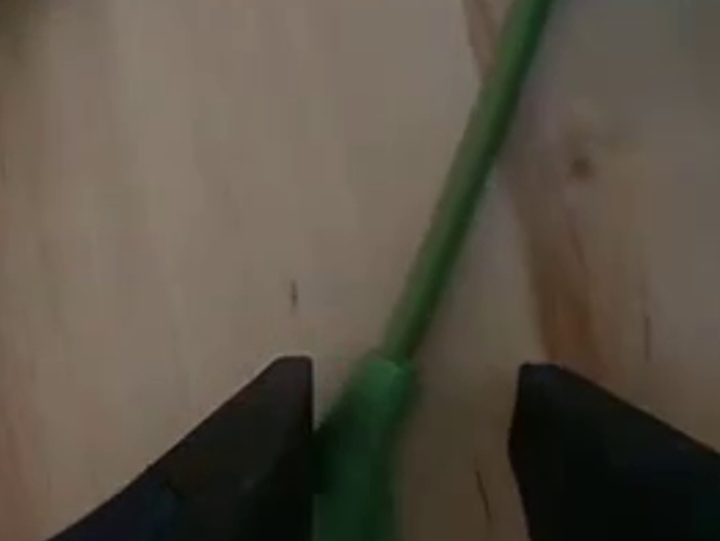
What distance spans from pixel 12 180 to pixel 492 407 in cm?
7.3

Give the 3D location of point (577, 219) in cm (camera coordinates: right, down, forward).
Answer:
(2.7, -0.6, 11.2)

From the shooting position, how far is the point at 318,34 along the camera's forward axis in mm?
119

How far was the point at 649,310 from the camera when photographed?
110 mm

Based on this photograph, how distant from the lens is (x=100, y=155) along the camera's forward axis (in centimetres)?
12.3

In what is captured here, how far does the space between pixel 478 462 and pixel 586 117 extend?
0.045 metres

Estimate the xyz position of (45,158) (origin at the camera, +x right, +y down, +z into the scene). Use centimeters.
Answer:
(-4.4, -1.6, 12.4)

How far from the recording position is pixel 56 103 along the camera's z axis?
12.4cm

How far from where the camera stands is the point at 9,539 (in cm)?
12.0

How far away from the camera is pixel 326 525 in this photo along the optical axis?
0.362ft

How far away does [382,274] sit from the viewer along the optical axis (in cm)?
11.5

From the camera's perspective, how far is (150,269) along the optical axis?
0.120 metres

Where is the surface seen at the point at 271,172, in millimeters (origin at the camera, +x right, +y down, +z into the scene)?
(-12, -13, 119)

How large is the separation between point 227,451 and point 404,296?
42 mm

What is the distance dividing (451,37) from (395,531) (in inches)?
2.51

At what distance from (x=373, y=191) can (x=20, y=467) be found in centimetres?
6.1

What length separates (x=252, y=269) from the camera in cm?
11.8
